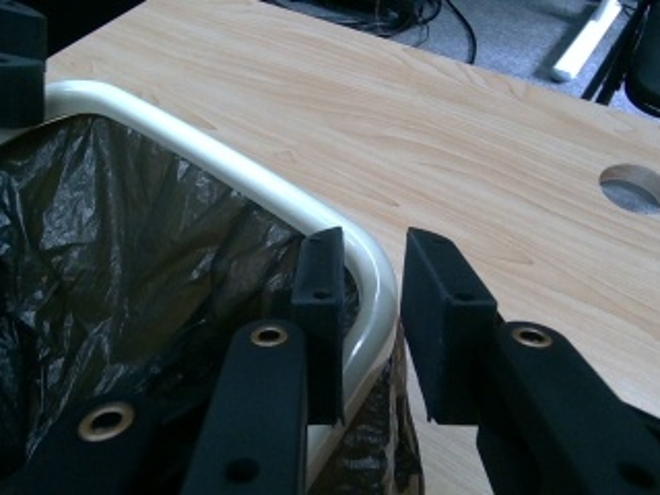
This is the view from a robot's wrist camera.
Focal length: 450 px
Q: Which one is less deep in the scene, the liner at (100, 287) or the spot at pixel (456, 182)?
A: the liner at (100, 287)
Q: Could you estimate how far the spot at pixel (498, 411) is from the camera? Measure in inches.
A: 2.8 in
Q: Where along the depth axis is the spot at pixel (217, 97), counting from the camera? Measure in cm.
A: 41.3 cm
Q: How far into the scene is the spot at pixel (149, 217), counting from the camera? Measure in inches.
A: 6.3 in
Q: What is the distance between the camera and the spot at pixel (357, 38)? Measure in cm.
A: 46.2 cm
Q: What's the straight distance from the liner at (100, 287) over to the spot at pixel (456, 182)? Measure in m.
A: 0.261 m
